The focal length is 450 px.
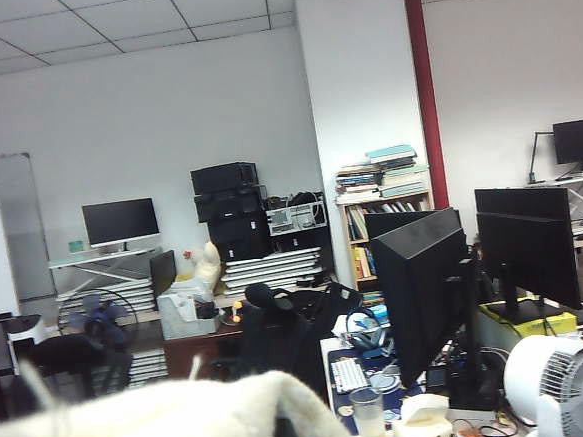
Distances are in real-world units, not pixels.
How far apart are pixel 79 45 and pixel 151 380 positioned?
8.237 feet

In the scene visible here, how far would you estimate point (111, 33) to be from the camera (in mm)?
3358

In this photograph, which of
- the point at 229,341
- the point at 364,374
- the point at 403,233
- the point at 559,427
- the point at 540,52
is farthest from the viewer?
the point at 540,52

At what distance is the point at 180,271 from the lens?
388.1 centimetres

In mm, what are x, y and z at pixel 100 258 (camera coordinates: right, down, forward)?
(-1514, 318, 3666)

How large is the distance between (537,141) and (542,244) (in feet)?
9.492

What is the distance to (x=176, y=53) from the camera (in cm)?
376.9

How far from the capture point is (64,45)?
3423 mm

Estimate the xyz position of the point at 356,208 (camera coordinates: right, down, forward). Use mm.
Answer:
(468, -72, 3256)

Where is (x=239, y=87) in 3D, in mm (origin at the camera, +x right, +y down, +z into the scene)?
(-428, -1082, 3796)

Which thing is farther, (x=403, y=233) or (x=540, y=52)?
(x=540, y=52)

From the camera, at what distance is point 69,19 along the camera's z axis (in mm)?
3040

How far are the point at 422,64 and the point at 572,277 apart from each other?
8.662ft

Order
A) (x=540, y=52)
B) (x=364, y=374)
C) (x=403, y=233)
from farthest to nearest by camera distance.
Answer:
(x=540, y=52) > (x=364, y=374) > (x=403, y=233)

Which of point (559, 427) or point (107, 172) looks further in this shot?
point (107, 172)

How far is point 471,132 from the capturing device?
392.5 centimetres

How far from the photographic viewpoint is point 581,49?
3.903 m

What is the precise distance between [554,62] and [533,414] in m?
3.861

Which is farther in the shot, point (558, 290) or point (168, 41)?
point (168, 41)

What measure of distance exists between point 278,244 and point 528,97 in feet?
8.229

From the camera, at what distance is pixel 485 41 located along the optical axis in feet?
12.685

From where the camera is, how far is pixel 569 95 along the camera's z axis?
3.928 meters

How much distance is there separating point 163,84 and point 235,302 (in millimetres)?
1883
